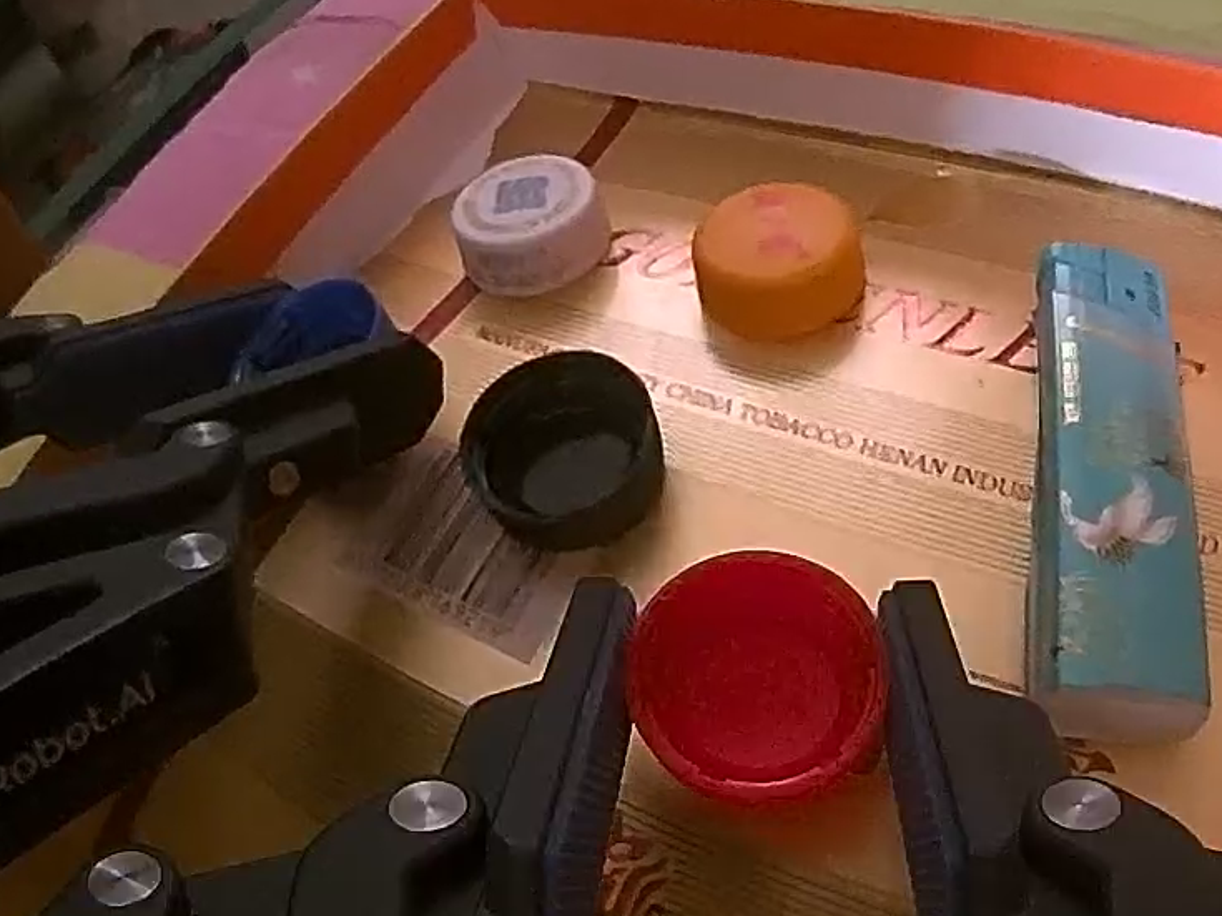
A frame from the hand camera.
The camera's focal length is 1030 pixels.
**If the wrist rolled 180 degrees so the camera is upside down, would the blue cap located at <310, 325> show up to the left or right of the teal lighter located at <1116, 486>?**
right

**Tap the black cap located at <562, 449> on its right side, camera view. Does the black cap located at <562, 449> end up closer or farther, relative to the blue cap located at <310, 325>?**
closer

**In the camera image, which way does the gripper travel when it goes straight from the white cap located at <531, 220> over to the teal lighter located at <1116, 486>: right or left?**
right

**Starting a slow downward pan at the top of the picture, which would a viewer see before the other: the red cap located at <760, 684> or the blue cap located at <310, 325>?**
the blue cap

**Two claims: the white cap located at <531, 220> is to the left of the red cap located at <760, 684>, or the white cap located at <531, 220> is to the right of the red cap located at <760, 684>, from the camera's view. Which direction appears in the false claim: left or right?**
right

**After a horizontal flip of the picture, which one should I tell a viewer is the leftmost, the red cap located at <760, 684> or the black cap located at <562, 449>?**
the red cap

